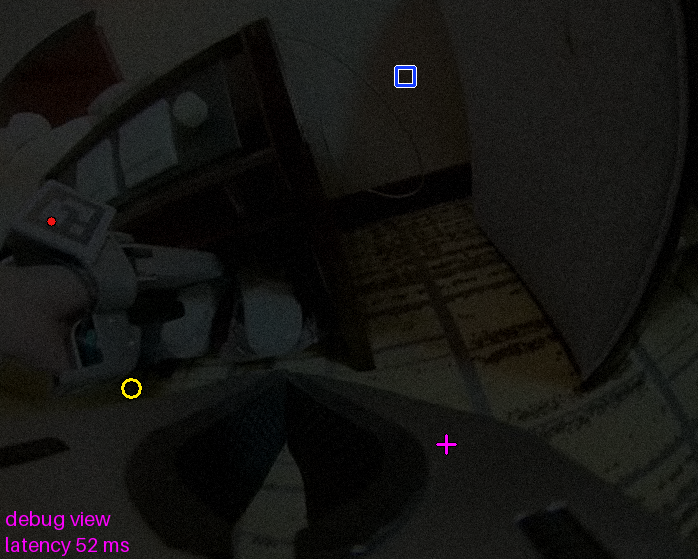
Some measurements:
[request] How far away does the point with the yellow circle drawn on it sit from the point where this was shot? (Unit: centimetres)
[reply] about 43.3 centimetres
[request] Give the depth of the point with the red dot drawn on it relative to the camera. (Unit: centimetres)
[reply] about 9.1 centimetres
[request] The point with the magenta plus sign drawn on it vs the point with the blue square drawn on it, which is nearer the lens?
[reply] the point with the magenta plus sign drawn on it
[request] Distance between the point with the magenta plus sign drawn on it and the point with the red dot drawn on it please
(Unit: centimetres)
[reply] about 23.9 centimetres
